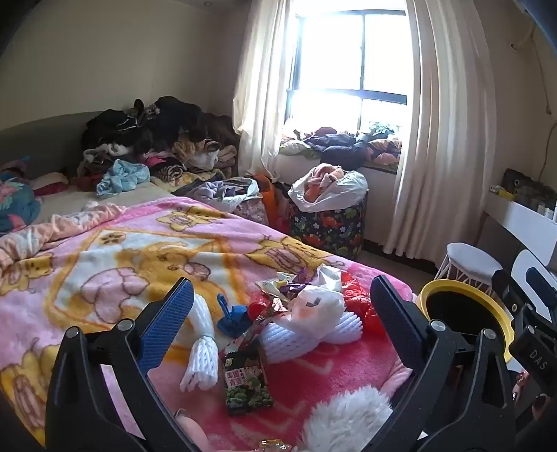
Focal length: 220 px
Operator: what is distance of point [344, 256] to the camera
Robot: 4.4 ft
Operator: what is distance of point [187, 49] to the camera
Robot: 5.9 ft
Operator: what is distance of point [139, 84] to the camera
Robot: 5.2 ft
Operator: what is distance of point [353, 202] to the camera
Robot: 4.0 ft
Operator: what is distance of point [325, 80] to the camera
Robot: 7.0 ft
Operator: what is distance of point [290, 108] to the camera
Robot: 8.0 ft
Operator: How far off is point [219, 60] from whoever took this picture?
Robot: 6.6 ft
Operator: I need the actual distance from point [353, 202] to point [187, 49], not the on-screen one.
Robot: 8.5 ft
